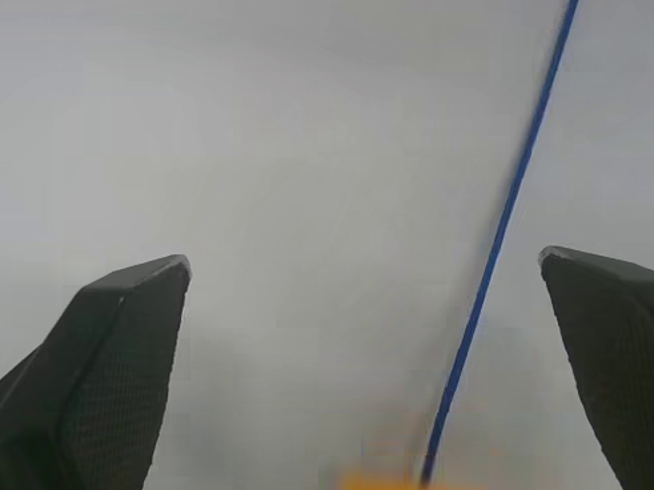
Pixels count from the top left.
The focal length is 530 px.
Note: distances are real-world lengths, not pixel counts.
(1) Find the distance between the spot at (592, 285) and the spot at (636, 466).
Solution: approximately 2.6 centimeters
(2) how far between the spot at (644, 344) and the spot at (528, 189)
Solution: approximately 8.4 centimeters
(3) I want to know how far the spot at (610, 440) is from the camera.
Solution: approximately 7.9 centimeters
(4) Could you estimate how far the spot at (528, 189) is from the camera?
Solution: approximately 14.7 centimeters
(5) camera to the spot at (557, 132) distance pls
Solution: approximately 15.4 centimeters
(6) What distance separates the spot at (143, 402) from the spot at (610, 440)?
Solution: approximately 6.9 centimeters
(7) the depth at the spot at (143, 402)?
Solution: approximately 7.7 centimeters
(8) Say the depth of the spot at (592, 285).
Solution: approximately 8.3 centimeters
